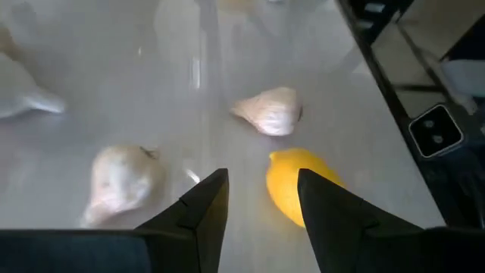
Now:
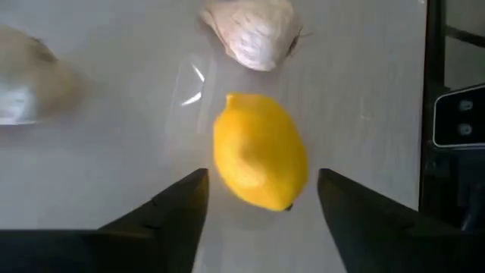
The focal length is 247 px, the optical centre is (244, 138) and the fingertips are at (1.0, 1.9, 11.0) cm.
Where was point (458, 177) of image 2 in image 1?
[454, 177]
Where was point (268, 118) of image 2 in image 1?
[308, 160]
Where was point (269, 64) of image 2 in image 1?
[290, 128]
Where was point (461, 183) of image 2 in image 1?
[459, 181]
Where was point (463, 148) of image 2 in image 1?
[444, 152]
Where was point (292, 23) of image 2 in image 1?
[297, 100]
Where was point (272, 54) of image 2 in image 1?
[291, 120]
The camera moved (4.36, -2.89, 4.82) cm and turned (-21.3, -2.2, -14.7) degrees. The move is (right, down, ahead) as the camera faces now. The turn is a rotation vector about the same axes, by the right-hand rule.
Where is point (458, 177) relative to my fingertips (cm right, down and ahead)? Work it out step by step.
In image 1: (454, 177)
Lens distortion: small
Corrected for the turn = (454, 177) rotated by (21.3, 2.2, 14.7) degrees = (459, 139)
Shift in y = 139 - 177 = -38 px
Pixels from centre = 139 - 138 = 1 px
Depth = (focal length × move down - pixels from centre × move ahead) / shift = (247 × (-2.89) - 1 × 4.82) / (-38) = (-713.83 - 4.82) / (-38) = -718.65 / (-38) = 18.9 cm
Right of the camera ≈ 16.7 cm
Down from the camera ≈ 3.0 cm
Offset = (right, down, depth) - fingertips = (16.7, 3.0, 18.9) - (1.0, 1.9, 11.0) = (15.7, 1.1, 7.9) cm
Between the fingers? no
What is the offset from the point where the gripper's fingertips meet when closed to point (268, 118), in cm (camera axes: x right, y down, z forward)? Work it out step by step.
In image 1: (308, 160)
Lens distortion: small
Corrected for the turn = (308, 160) rotated by (21.3, 2.2, 14.7) degrees = (324, 85)
Shift in x = 324 - 268 = 56 px
Pixels from centre = 324 - 244 = 80 px
Depth = (focal length × move right - pixels from centre × move ahead) / shift = (247 × 4.36 - 80 × 4.82) / 56 = (1076.92 - 385.6) / 56 = 691.32 / 56 = 12.3 cm
Right of the camera = (x - centre x) × depth / focal length = (268 - 244) × 12.3 / 247 = 1.2 cm
Down from the camera = (y - centre y) × depth / focal length = (118 - 138) × 12.3 / 247 = -1.0 cm
Offset = (right, down, depth) - fingertips = (1.2, -1.0, 12.3) - (1.0, 1.9, 11.0) = (0.2, -2.9, 1.3) cm
Between the fingers? no
